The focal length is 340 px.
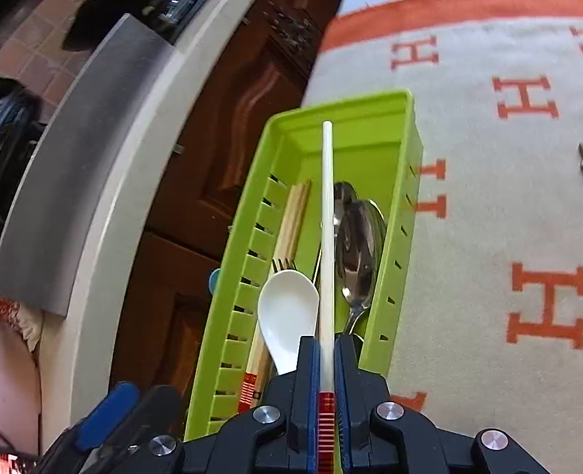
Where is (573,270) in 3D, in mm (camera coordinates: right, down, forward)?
(151, 15, 134)

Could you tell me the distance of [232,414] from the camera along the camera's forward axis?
8.62 inches

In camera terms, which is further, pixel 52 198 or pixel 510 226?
pixel 52 198

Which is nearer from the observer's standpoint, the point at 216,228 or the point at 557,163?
the point at 557,163

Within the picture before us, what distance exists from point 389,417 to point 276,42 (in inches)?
21.69

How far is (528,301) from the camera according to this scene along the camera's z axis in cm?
14.5

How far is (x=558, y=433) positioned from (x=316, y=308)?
6.41 inches

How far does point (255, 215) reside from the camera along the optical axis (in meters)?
0.245

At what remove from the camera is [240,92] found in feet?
1.413

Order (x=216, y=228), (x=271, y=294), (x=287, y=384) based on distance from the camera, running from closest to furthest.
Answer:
(x=287, y=384), (x=271, y=294), (x=216, y=228)

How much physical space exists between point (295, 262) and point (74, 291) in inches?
8.66

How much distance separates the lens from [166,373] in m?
0.330

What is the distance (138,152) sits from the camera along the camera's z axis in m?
0.292

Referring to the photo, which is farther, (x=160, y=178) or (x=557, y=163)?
(x=160, y=178)

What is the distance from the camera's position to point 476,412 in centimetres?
13.9

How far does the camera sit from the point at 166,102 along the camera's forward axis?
0.314m

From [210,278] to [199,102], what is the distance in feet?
0.684

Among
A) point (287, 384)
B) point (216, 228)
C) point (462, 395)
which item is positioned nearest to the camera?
point (287, 384)

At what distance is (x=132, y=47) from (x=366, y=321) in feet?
1.308

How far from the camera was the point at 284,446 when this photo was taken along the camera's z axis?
0.070 m

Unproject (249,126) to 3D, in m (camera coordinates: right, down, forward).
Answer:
(-0.060, -0.152, 0.446)

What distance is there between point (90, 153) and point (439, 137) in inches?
12.90

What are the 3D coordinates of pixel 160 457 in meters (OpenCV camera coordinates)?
(-0.032, 0.050, 0.062)
